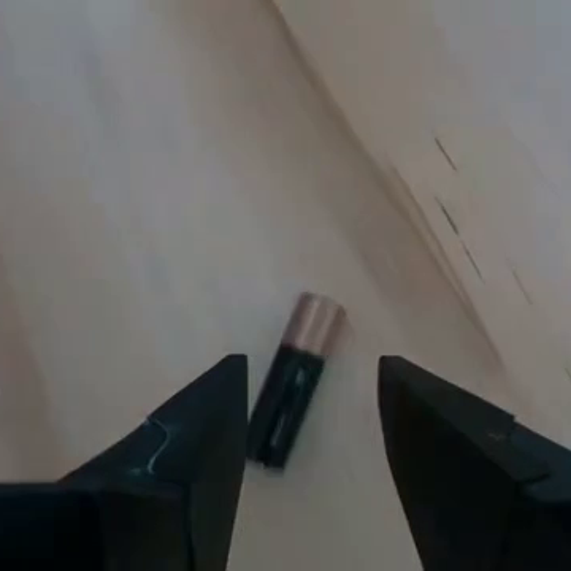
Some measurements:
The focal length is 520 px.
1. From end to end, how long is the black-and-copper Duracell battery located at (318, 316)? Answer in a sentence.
Lengthwise, the black-and-copper Duracell battery located at (318, 316) comes in at around 0.048 m.
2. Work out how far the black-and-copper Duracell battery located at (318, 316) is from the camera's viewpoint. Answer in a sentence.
The black-and-copper Duracell battery located at (318, 316) appears at a camera distance of 0.143 m.
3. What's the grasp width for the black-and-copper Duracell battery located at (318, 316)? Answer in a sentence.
The span of the black-and-copper Duracell battery located at (318, 316) from edge to edge is 0.013 m.
